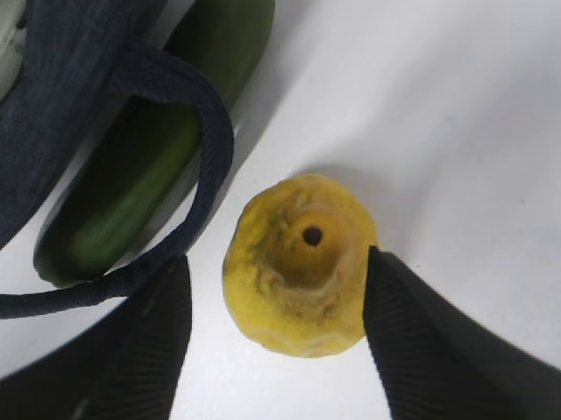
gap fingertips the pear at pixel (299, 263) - 3.2cm
